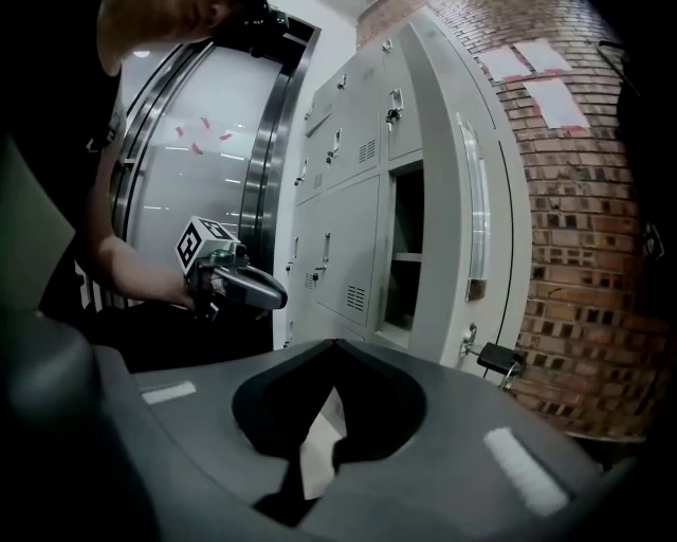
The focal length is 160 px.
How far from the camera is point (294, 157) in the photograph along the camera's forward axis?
2.641ft

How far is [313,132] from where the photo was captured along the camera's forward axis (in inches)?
28.49

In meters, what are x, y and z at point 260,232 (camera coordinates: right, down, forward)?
(-0.434, -0.202, 0.826)

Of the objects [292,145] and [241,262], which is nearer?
[241,262]

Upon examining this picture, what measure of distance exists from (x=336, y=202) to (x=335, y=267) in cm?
23.0

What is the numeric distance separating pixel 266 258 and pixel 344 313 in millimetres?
550

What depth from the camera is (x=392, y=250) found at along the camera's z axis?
40.9 cm

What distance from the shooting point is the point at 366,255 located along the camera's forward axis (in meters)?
0.44

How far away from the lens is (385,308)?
41.5 centimetres

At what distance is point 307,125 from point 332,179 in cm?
60.1

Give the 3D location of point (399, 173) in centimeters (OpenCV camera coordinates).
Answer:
(16.1, -25.4, 37.2)

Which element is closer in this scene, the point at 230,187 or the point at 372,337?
the point at 372,337

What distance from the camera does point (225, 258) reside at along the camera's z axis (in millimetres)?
211

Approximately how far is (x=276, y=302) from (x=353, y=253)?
1.037ft

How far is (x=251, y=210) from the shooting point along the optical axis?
0.83 metres

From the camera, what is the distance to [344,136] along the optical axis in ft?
1.71

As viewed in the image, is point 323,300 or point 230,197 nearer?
point 323,300
